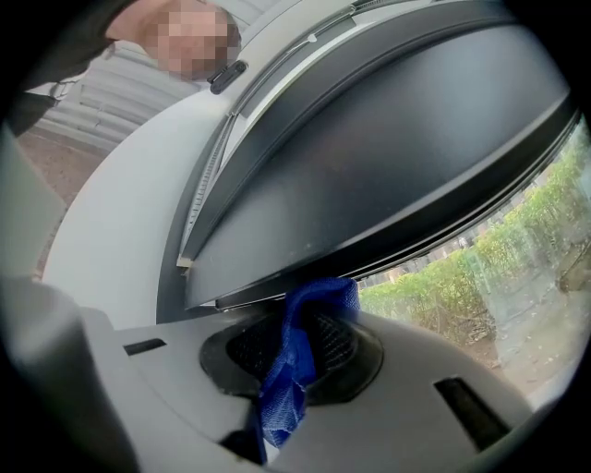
Determine whether the surface at column 294, row 138 or the surface at column 345, row 116 is closer to the camera.
The surface at column 345, row 116

Determine whether the surface at column 271, row 116 or the surface at column 184, row 281 is closer to the camera.
The surface at column 271, row 116

the depth at the surface at column 324, row 326 (cm)?
8.2 centimetres

Is the surface at column 306, row 123 nearer than 3 centimetres to the camera or not? Yes or no?
No

What's the z-distance of the surface at column 272, row 161 from the camera (cm)?
8.5 centimetres

Quick check: how far is the surface at column 294, row 138 from the surface at column 345, row 116 (cm)?
3.4 centimetres

What's the straight distance from the surface at column 272, row 161 over to the surface at column 184, row 281 (cm)?
24.4 centimetres

how far is the surface at column 306, row 123 from the surface at column 271, row 116 in real life
Use cm.
2.1 centimetres

